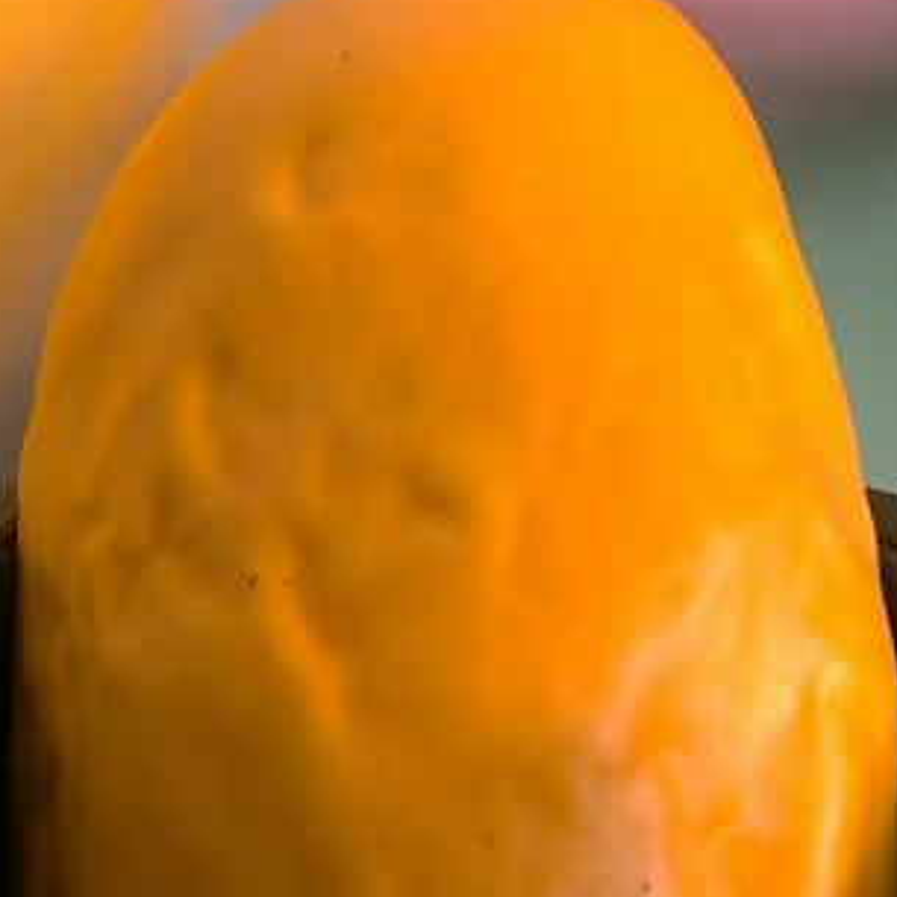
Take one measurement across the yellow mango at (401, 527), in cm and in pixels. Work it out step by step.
Real size ≈ 5.2 cm
Endpoints: (22, 527), (869, 527)
Size in the image = 869 − 22 = 847 px
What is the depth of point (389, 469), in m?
0.062
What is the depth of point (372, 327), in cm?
6.4
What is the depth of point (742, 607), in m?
0.062
